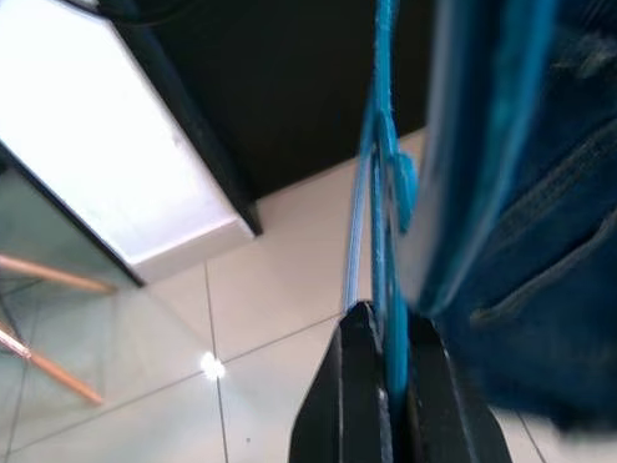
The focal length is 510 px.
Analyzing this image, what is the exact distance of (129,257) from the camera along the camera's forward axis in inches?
52.99

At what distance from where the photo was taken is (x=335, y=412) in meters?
0.07

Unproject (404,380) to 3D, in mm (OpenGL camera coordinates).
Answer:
(14, -22, -74)

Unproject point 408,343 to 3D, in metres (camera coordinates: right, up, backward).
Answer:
(0.016, -0.018, -0.078)

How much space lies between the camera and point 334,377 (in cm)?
7.5

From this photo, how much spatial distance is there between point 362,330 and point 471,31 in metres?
0.05

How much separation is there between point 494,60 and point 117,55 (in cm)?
104.9

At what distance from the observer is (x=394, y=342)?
0.249 feet

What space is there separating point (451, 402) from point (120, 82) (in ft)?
3.57

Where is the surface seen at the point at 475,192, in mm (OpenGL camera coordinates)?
(24, 6, -72)

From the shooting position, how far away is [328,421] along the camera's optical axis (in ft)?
0.23

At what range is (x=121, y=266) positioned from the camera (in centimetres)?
136.5

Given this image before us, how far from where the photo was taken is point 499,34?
0.07 m

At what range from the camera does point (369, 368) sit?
75 millimetres

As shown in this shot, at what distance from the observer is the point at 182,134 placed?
112.6 centimetres

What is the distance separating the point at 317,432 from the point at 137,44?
1.03m
